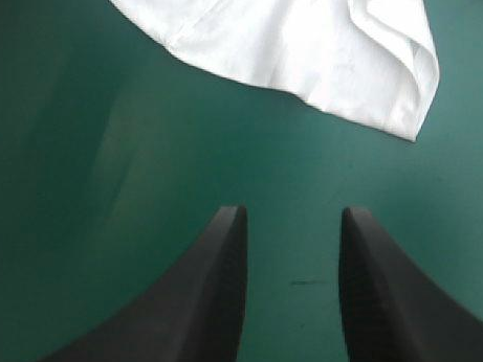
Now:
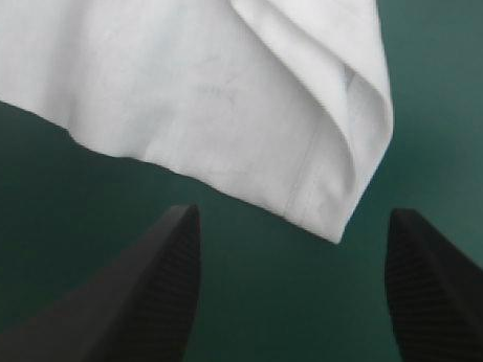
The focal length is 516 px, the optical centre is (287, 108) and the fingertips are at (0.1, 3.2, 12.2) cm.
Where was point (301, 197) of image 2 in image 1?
[392, 115]
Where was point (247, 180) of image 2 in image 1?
[362, 111]
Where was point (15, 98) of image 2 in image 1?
[237, 76]
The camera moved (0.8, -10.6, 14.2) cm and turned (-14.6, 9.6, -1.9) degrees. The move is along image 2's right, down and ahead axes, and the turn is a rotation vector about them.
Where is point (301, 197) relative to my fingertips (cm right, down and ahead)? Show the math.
Same point in image 1: (392, 115)
Lens distortion: small
Without the rotation = (392, 115) rotated by (14.6, -9.6, 1.9) degrees = (307, -16)
Shift in y = -16 - 197 = -213 px
Pixels from centre = -16 - 108 = -124 px
Depth = (focal length * move down - pixels from centre * move ahead) / shift = (516 * (-10.6) - (-124) * 14.2) / (-213) = (-5469.6 - (-1760.8)) / (-213) = -3708.8 / (-213) = 17.4 cm
Right of the camera = (x - centre x) * depth / focal length = (301 - 287) * 17.4 / 516 = 0.5 cm
Down from the camera = (y - centre y) * depth / focal length = (197 - 108) * 17.4 / 516 = 3.0 cm
Offset = (right, down, depth) - fingertips = (0.5, 3.0, 17.4) - (0.1, 3.2, 12.2) = (0.4, -0.2, 5.2) cm
If I closed now, would that point be between the fingertips? no
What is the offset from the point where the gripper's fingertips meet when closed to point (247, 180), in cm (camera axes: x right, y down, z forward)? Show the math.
Same point in image 1: (362, 111)
Lens distortion: small
Without the rotation = (362, 111) rotated by (14.6, -9.6, 1.9) degrees = (278, -22)
Shift in y = -22 - 180 = -202 px
Pixels from centre = -22 - 108 = -130 px
Depth = (focal length * move down - pixels from centre * move ahead) / shift = (516 * (-10.6) - (-130) * 14.2) / (-202) = (-5469.6 - (-1846)) / (-202) = -3623.6 / (-202) = 17.9 cm
Right of the camera = (x - centre x) * depth / focal length = (247 - 287) * 17.9 / 516 = -1.4 cm
Down from the camera = (y - centre y) * depth / focal length = (180 - 108) * 17.9 / 516 = 2.5 cm
Offset = (right, down, depth) - fingertips = (-1.4, 2.5, 17.9) - (0.1, 3.2, 12.2) = (-1.5, -0.7, 5.7) cm
If I closed now, would that point be between the fingertips? no
